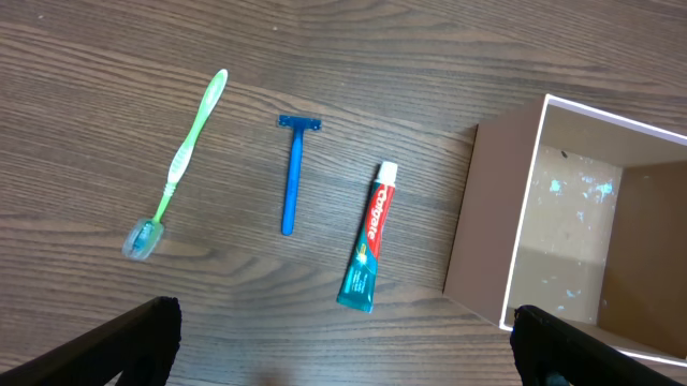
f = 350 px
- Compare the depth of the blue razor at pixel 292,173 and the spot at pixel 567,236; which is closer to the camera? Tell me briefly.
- Closer: the blue razor at pixel 292,173
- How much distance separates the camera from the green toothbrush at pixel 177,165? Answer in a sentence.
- The depth is 0.319 m.
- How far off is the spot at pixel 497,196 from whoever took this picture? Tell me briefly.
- Estimated at 0.303 m.
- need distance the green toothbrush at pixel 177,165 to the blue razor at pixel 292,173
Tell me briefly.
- About 0.105 m.
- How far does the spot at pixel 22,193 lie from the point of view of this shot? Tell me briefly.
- Close to 0.303 m.
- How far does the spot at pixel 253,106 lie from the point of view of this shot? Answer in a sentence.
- The depth is 0.336 m.
